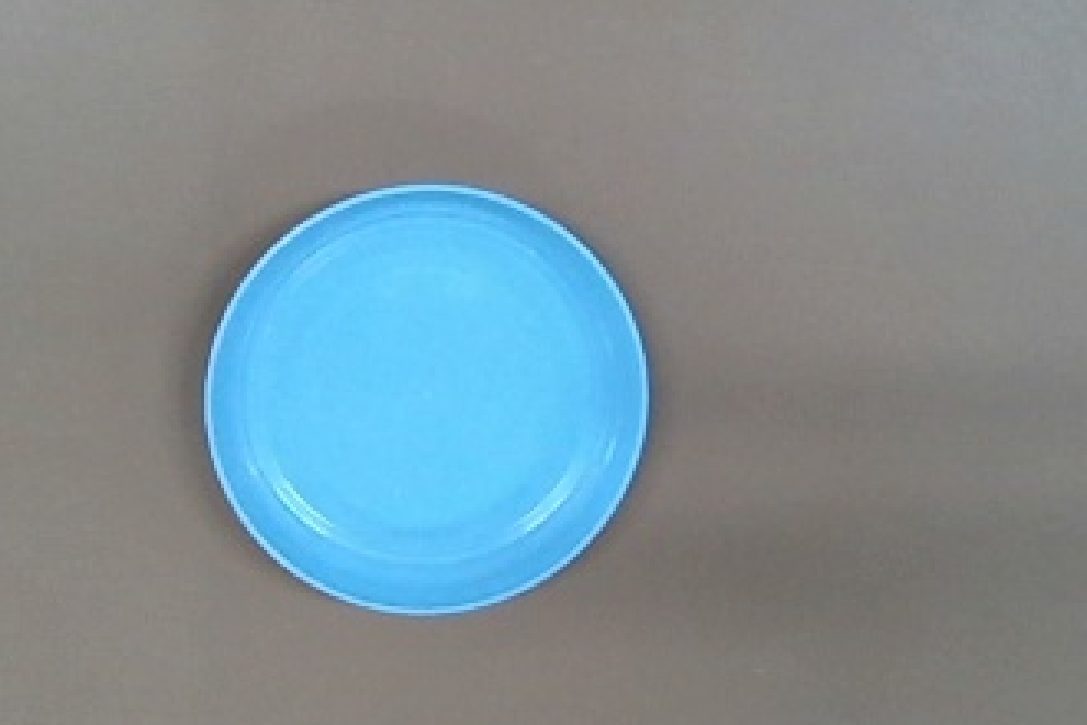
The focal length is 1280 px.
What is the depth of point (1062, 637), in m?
0.64
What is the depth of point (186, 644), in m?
0.61
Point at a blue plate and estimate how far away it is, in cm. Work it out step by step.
Pixel: (433, 397)
Edges: (205, 400), (650, 400)
Size in the image = 650 − 205 = 445 px
Actual size ≈ 20.0 cm
Depth = focal length × actual size ÷ size in the image = 1280 × 20.0 ÷ 445 = 57.5 cm
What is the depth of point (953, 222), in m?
0.59
